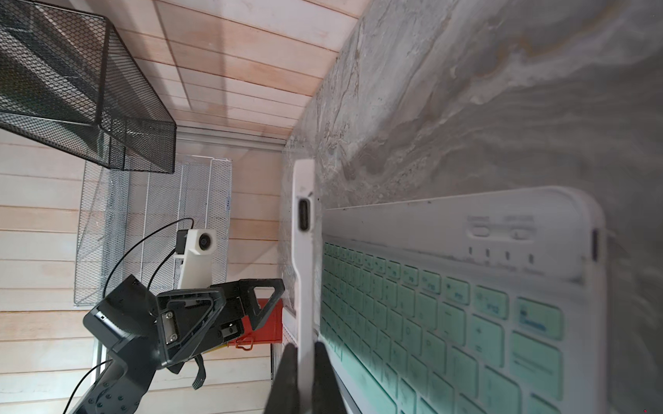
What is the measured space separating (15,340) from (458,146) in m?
0.971

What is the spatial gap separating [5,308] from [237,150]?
653mm

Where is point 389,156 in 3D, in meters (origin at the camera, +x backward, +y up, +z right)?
(-0.194, 0.035, 0.041)

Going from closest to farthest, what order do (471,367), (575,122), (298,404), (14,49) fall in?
(298,404) → (575,122) → (471,367) → (14,49)

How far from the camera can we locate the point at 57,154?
57.6 cm

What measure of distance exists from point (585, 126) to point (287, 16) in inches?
12.50

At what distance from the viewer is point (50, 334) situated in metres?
0.566

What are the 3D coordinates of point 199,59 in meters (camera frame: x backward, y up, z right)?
(-0.392, 0.217, -0.209)

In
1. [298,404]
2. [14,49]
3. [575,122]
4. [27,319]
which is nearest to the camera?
[298,404]

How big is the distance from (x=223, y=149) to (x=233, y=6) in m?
0.436

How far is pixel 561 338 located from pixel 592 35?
8.8cm

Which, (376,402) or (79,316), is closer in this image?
(376,402)

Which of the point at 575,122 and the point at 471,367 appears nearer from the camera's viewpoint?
the point at 575,122

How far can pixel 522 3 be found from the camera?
0.357ft

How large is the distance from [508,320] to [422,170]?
0.083 metres

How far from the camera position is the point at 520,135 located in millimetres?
106

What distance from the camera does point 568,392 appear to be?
0.282ft

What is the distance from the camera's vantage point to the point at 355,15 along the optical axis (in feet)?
0.982

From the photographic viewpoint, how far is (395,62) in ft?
0.629

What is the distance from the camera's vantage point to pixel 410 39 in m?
0.175

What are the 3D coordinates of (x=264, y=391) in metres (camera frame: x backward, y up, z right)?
(-0.725, -0.496, -0.197)

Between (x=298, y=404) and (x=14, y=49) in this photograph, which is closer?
(x=298, y=404)

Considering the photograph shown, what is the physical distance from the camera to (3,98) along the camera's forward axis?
232 mm
